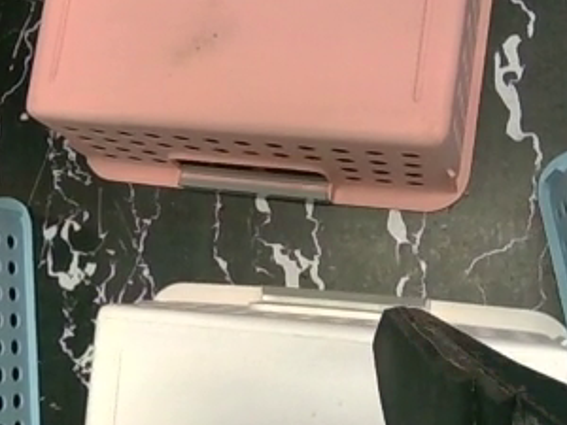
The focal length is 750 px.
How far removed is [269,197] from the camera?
38.8 cm

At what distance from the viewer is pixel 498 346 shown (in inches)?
11.09

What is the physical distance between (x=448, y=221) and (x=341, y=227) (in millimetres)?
52

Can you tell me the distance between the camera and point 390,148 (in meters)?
0.312

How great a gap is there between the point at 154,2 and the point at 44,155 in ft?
0.459

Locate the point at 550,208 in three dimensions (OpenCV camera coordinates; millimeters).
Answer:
(123, -1, 360)

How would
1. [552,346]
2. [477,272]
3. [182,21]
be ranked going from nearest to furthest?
[552,346] → [182,21] → [477,272]

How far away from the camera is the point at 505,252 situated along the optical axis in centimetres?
36.4

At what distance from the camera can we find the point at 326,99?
0.308 m

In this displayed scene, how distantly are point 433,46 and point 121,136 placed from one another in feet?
0.493

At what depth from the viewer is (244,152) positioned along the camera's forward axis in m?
0.348

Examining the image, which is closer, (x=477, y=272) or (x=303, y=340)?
(x=303, y=340)

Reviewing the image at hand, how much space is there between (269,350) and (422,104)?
0.373 ft

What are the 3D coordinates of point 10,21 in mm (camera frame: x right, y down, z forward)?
(-168, -118, 445)

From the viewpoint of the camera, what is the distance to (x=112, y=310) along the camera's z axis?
1.036 feet

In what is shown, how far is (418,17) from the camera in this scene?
304 mm

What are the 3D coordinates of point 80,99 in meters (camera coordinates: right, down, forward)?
(-0.093, -0.052, 0.333)

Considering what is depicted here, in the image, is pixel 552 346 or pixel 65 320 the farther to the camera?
pixel 65 320

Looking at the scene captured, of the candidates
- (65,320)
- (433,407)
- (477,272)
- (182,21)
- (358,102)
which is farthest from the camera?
(65,320)

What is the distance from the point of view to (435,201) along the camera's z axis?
372mm

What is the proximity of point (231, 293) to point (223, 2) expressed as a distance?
0.148 metres

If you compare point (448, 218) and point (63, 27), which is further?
point (448, 218)

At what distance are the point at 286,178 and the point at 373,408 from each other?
0.133m
